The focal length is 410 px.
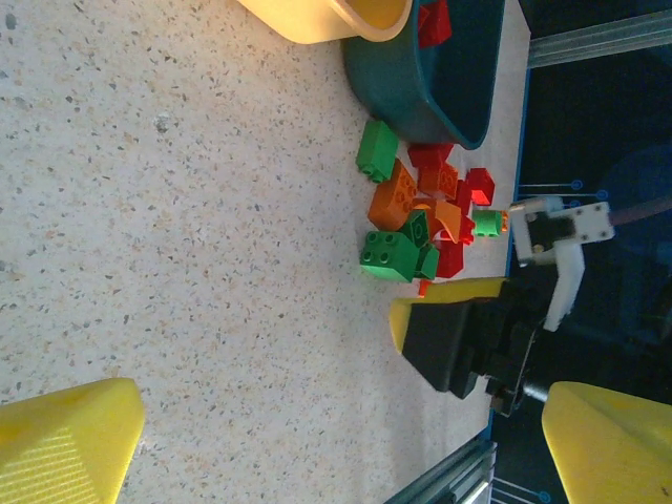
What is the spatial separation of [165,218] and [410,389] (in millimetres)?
330

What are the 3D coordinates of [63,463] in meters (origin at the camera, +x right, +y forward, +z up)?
(-0.047, 0.069, -0.036)

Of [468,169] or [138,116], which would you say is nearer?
[138,116]

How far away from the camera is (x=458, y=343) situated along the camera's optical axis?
24.1cm

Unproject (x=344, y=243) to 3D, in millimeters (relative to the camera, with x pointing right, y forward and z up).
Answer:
(7, 324, 7)

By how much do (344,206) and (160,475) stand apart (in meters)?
0.21

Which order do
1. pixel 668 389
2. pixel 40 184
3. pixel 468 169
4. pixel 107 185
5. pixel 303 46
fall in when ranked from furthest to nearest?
pixel 468 169
pixel 303 46
pixel 668 389
pixel 107 185
pixel 40 184

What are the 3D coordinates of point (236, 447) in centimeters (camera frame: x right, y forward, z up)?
(-6.1, 24.8, -12.0)

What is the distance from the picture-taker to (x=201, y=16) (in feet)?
0.69

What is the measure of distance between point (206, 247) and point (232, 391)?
0.09 metres

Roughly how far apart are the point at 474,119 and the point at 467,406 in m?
0.42

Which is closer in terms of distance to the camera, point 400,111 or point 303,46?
point 303,46

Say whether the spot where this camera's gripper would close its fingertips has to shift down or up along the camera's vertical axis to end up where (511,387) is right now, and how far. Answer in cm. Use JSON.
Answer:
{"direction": "down", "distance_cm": 4.2}

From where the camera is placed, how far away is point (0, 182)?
0.489 ft

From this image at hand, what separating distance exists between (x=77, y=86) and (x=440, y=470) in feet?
1.84

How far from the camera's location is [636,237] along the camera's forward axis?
64.9 cm

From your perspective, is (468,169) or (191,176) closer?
(191,176)

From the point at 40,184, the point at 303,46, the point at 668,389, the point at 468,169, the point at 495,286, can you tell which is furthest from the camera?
the point at 468,169

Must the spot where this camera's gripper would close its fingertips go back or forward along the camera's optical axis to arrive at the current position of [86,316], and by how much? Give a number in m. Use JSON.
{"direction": "forward", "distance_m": 0.083}

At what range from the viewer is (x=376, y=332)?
37.2 centimetres

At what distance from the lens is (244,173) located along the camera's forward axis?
23.9 cm

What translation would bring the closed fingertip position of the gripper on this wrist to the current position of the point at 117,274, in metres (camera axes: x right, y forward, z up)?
(-0.101, 0.092, 0.024)

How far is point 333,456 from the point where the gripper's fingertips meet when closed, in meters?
0.27

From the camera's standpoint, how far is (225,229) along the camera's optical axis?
231 millimetres

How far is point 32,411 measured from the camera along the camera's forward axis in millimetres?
73

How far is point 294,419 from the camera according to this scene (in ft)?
0.95

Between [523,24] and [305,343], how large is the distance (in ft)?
2.29
